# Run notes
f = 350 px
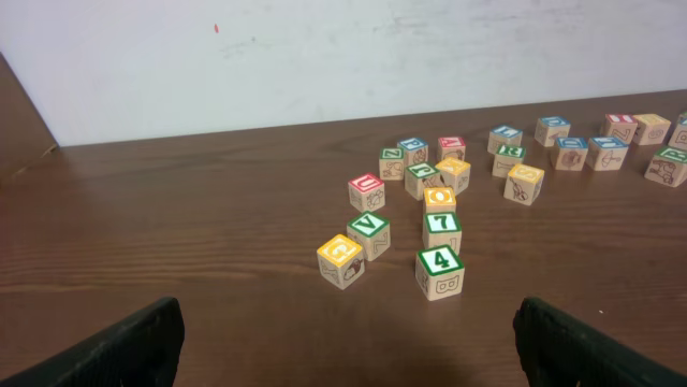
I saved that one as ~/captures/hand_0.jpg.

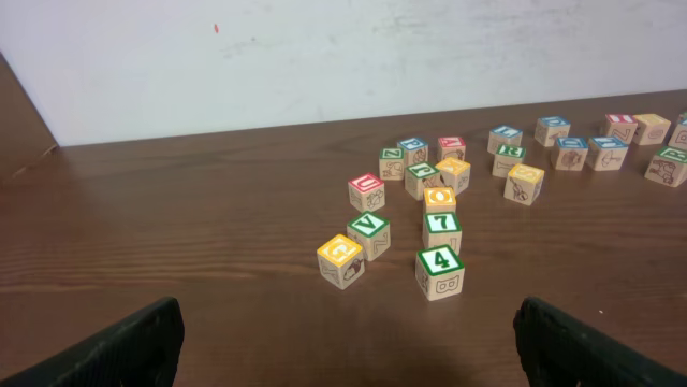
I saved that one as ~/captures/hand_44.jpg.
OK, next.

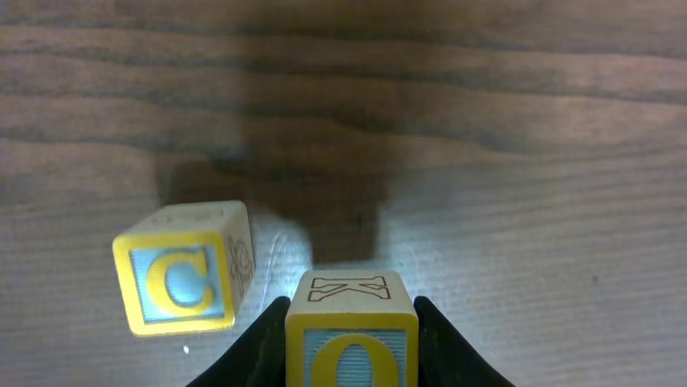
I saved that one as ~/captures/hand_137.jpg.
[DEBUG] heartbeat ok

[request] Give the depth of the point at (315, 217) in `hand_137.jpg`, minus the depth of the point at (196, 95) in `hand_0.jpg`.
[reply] -466 mm.
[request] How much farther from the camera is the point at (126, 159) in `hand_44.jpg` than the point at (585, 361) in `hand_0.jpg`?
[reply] 503 mm.
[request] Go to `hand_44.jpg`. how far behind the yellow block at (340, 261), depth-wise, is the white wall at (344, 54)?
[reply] 261 mm.
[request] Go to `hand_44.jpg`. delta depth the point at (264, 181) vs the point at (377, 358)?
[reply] 219 mm.
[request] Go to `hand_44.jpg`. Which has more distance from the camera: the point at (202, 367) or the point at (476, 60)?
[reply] The point at (476, 60).
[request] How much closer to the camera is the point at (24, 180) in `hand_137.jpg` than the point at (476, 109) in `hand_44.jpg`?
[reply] 487 mm.
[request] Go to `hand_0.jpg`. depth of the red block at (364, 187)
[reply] 380 mm.
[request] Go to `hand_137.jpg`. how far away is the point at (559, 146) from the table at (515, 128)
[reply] 18 mm.
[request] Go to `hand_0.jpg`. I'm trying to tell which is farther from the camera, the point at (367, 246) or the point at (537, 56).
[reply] The point at (537, 56).
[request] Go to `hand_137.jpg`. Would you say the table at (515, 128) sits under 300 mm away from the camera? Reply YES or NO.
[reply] YES.
